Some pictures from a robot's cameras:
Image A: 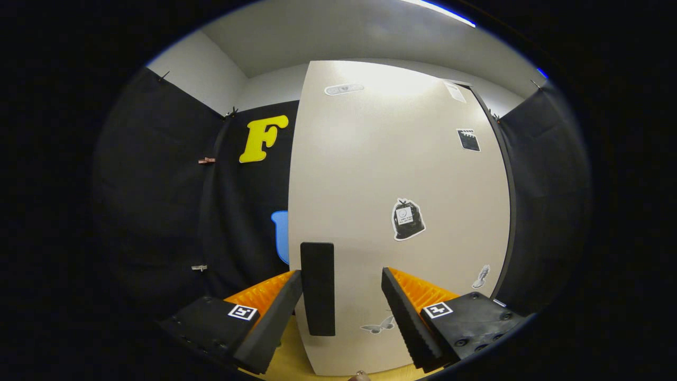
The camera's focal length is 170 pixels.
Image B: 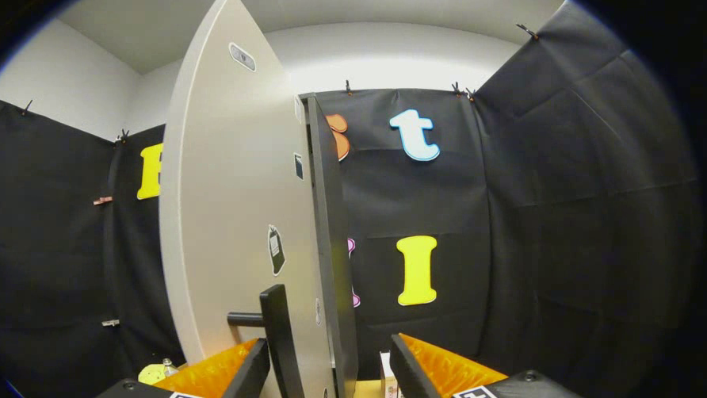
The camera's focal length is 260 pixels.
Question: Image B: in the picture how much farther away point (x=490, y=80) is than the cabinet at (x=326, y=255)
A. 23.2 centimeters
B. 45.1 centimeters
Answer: B.

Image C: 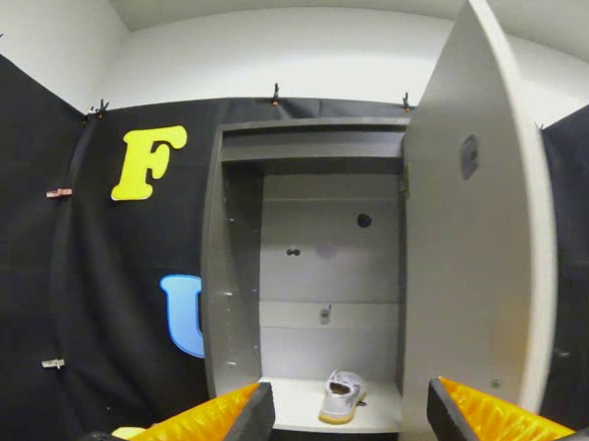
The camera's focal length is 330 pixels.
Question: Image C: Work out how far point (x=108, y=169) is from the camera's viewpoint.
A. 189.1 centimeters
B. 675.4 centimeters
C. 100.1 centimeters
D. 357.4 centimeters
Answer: C.

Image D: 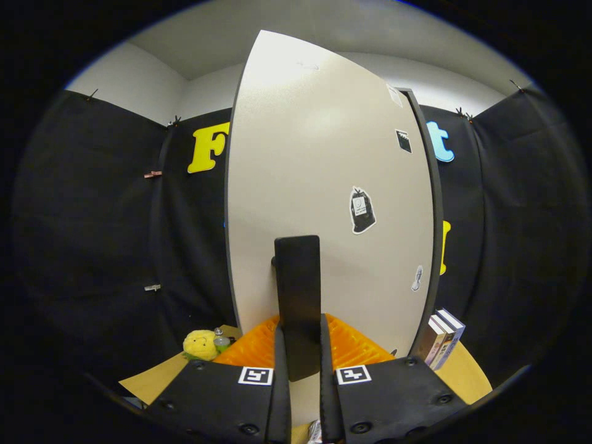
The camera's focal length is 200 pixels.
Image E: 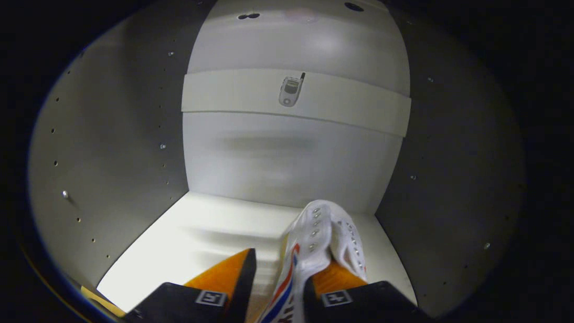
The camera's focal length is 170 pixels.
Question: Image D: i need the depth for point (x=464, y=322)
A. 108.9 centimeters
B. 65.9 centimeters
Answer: B.

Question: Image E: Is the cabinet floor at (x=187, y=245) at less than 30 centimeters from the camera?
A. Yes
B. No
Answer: A.

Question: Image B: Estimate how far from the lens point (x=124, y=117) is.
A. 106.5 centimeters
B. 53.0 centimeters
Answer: A.

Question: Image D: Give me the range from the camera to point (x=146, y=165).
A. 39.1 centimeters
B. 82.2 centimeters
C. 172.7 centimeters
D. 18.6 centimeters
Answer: B.

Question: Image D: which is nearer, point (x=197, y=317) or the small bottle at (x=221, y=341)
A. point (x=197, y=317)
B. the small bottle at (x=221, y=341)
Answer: B.

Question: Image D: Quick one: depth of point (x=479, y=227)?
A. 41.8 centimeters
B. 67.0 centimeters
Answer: B.

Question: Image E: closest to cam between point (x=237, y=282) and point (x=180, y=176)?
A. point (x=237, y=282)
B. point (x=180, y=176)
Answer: A.

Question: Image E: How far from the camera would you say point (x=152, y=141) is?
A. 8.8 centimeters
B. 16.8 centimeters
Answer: B.

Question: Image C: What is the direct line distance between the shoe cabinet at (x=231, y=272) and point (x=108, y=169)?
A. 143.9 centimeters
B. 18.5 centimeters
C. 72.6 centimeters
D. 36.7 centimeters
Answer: C.

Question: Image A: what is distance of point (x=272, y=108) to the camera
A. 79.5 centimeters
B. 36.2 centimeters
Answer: A.

